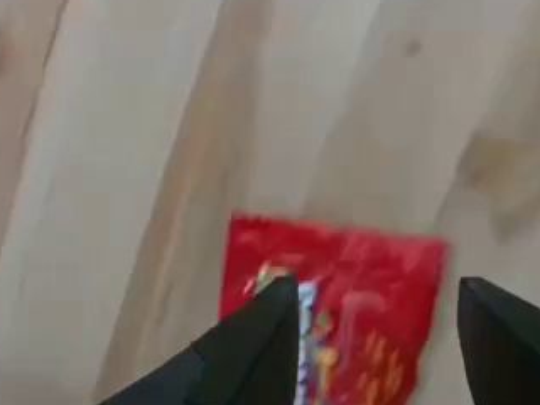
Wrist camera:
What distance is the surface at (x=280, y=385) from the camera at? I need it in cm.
8.3cm
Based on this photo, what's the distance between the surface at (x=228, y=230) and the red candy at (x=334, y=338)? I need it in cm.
5.1cm
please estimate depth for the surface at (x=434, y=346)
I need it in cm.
18.8cm
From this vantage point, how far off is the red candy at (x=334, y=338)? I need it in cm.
18.5cm
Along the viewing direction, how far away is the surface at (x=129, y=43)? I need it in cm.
18.1cm
